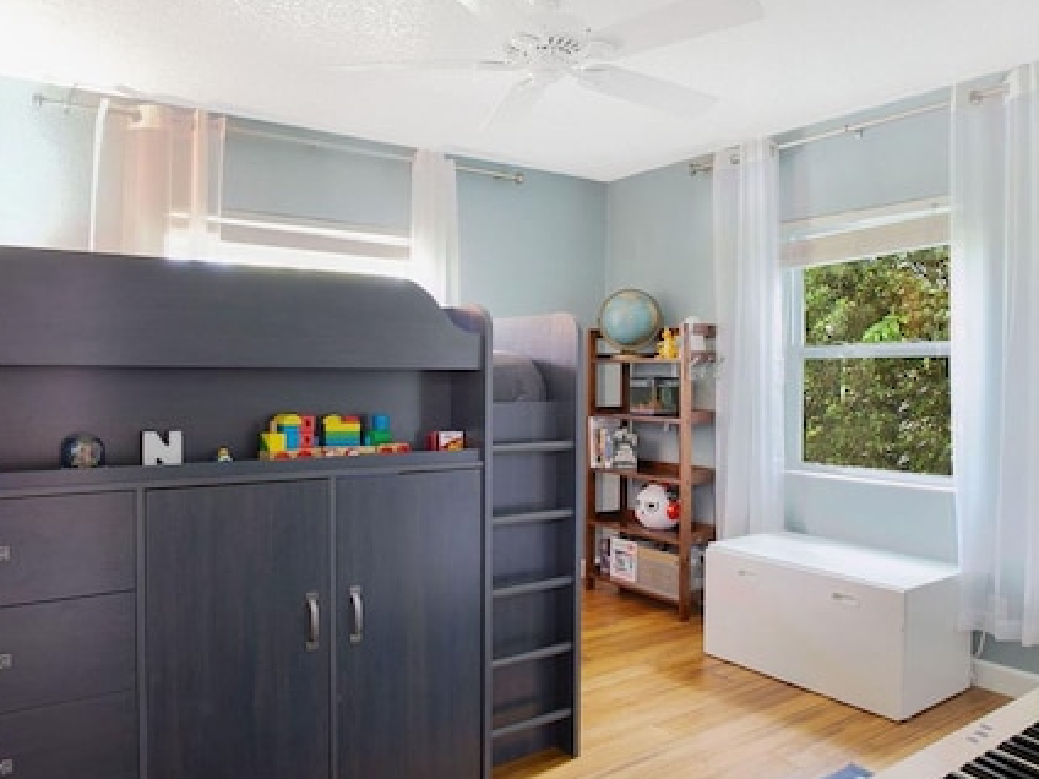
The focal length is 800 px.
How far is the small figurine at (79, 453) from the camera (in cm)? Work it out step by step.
Endpoints: (58, 451), (106, 451)
Physical size ≈ 11.0 cm
Size in pixels = 106 - 58 = 48 px
Depth = focal length · physical size / size in pixels = 800 · 11.0 / 48 = 183.3 cm
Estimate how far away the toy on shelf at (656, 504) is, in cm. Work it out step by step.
Endpoints: (656, 483), (656, 530)
Physical size ≈ 25.2 cm
Size in pixels = 530 - 483 = 47 px
Depth = focal length · physical size / size in pixels = 800 · 25.2 / 47 = 428.9 cm
